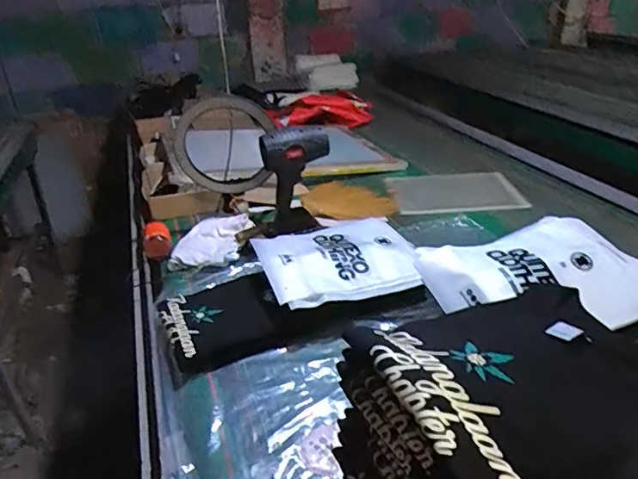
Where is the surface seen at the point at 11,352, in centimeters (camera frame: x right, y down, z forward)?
(-135.6, 49.9, 221.0)

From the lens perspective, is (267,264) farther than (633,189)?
No

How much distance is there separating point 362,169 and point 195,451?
1.23 m

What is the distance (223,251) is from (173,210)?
1.053ft

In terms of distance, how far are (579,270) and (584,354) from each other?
456mm

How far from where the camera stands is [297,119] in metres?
2.29

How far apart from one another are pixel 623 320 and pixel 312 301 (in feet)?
1.73

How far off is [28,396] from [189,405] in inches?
72.97

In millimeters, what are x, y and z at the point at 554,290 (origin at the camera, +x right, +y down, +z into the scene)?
(279, 61, 596)

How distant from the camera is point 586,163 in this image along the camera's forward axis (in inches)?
86.44

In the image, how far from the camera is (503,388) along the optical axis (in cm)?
42.2

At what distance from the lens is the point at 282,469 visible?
0.71 metres

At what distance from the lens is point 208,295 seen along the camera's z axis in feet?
3.48

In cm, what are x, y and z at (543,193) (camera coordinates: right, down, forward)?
(72.9, -15.0, 162.8)

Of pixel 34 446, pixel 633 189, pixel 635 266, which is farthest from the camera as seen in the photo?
pixel 633 189

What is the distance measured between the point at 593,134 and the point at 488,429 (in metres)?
2.20

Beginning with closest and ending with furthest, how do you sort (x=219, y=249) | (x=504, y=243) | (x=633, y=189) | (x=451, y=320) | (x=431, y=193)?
(x=451, y=320) < (x=504, y=243) < (x=219, y=249) < (x=431, y=193) < (x=633, y=189)

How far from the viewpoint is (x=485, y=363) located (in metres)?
0.44

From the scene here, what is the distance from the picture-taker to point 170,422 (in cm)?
79.7

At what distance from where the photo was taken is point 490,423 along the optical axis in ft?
1.30

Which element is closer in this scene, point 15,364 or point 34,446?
point 34,446

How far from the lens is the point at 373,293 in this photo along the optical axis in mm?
964

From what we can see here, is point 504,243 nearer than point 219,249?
Yes
